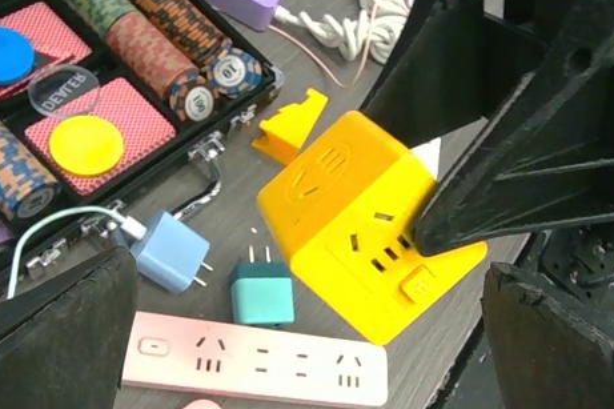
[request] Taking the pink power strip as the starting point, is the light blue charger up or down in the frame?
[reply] Up
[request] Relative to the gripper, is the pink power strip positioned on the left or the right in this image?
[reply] Left
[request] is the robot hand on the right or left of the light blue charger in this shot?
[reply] Right
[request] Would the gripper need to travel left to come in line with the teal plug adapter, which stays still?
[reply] Yes
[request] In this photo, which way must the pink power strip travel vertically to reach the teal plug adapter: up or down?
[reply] Up
